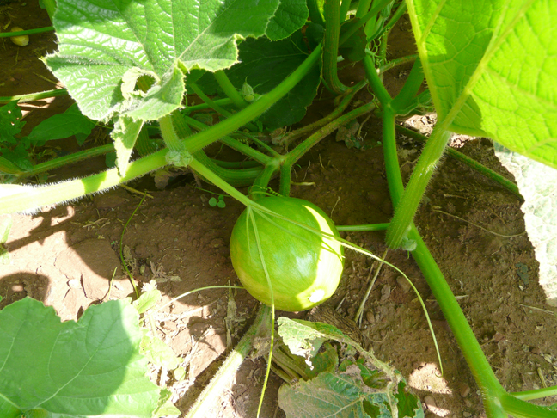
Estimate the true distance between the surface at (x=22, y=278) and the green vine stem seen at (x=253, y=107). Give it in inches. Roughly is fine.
approx. 13 inches
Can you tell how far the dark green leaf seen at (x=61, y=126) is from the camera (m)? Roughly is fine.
approx. 0.60 metres
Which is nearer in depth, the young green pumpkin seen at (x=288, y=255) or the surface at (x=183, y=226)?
the young green pumpkin seen at (x=288, y=255)
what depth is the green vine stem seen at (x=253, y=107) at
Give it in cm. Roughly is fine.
approx. 53 centimetres
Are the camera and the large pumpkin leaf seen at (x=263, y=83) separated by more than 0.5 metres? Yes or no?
yes
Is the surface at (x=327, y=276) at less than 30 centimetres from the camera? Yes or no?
no
